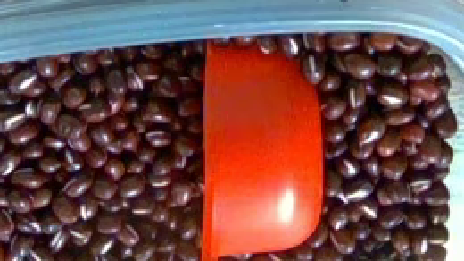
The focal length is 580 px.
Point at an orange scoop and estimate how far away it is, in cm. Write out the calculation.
Position in the image: (263, 108)
Edges: (203, 213), (317, 217)
Span in pixels = √((317 - 203)² + (217 - 213)²) = 114 px
Real span ≈ 2.9 cm
Depth = focal length × real span / span in pixels = 580 × 2.9 / 114 = 14.8 cm
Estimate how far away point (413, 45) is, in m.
0.139
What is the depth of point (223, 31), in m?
0.115
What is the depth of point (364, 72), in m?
0.141
